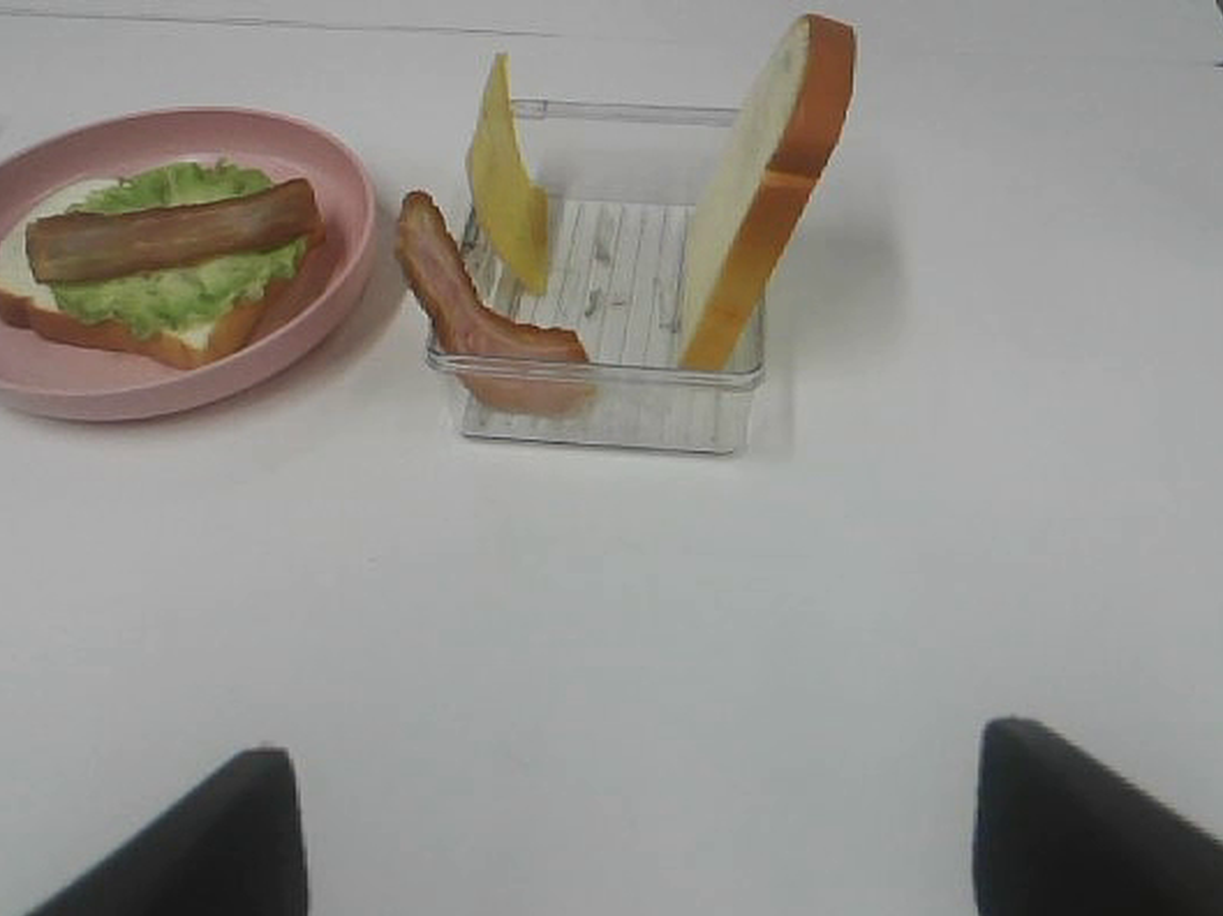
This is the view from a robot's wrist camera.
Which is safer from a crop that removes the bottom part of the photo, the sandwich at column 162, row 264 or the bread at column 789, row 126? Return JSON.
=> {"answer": "the bread"}
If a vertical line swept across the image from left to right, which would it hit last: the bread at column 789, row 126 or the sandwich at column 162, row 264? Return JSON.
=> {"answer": "the bread"}
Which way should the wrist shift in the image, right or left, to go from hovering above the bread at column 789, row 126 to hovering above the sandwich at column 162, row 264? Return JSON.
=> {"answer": "left"}
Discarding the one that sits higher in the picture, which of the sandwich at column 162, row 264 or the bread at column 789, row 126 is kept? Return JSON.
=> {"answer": "the sandwich"}
